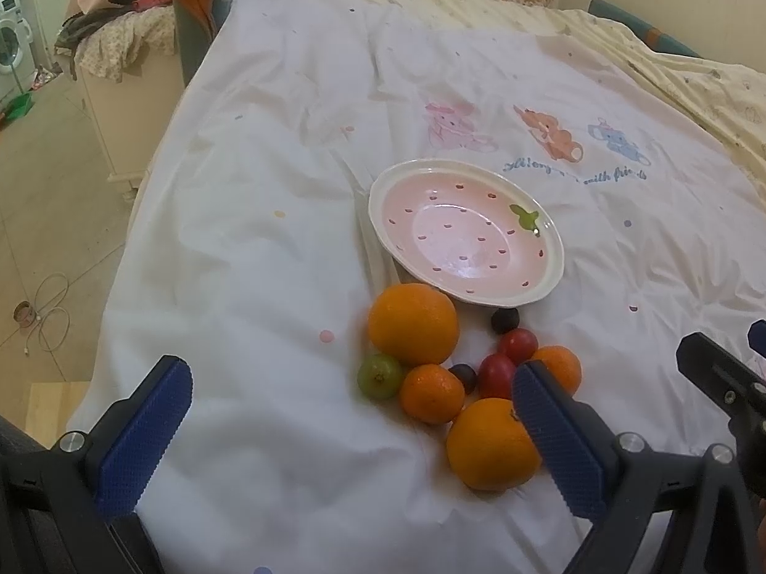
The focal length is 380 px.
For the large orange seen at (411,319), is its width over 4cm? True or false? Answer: true
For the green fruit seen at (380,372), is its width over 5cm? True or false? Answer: false
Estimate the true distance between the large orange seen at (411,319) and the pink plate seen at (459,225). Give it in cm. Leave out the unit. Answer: 17.1
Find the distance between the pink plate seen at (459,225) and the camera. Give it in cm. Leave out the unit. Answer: 37.9
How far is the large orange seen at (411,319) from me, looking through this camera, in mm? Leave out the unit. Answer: 240
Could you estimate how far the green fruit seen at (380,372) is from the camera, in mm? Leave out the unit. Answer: 231
